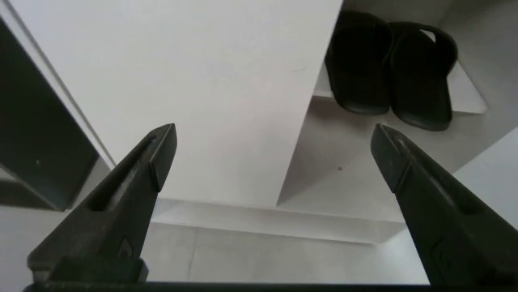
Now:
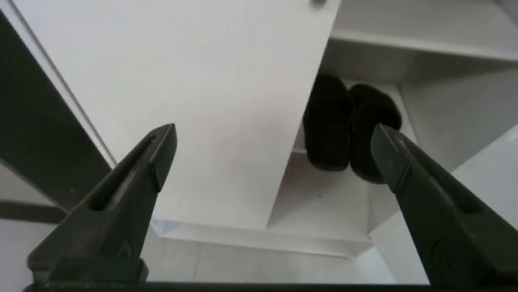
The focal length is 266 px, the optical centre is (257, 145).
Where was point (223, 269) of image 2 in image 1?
[224, 260]
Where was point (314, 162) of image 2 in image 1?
[345, 105]
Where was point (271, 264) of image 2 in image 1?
[281, 253]
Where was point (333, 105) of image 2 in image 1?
[364, 37]
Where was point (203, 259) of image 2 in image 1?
[200, 247]
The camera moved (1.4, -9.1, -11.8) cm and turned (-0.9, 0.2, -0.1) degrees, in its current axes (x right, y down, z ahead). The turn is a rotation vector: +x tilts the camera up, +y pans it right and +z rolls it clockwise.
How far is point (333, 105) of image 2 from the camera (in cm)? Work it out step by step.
In image 1: (364, 37)
Lens distortion: small
Corrected for the turn = (364, 37) rotated by (0.9, -0.2, 0.1) degrees = (364, 32)
Parallax in y = 32 - 105 = -73 px
Pixels from centre = 32 - 145 = -113 px
Depth = (focal length * move down - pixels from centre * move ahead) / parallax = (266 * (-9.1) - (-113) * (-11.8)) / (-73) = (-2420.6 - 1333.4) / (-73) = -3754 / (-73) = 51.4 cm
